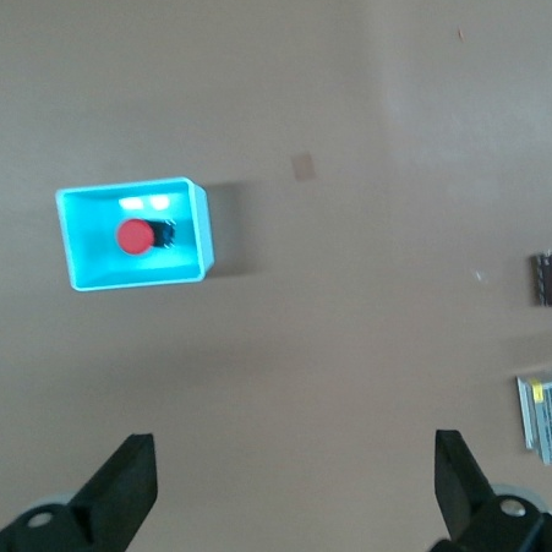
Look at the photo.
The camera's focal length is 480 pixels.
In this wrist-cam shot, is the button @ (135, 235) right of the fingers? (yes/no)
no
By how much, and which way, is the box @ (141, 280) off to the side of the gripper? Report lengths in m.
left: 0.194 metres
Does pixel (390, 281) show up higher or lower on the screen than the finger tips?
higher
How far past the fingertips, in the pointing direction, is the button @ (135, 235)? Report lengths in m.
0.330 metres
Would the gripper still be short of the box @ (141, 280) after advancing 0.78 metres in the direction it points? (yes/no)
no
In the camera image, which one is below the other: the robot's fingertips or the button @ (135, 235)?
the robot's fingertips
